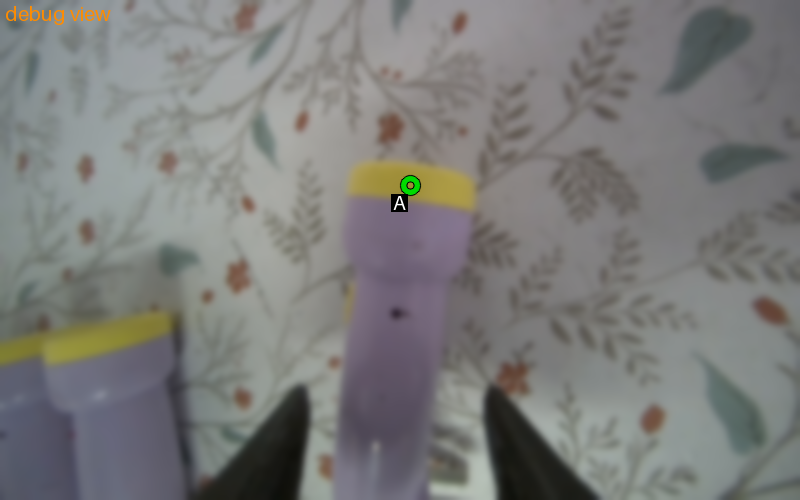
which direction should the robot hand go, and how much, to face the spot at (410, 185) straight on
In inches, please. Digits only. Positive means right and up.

(0.1, 2.6)

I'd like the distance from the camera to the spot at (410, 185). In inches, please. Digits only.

3.3

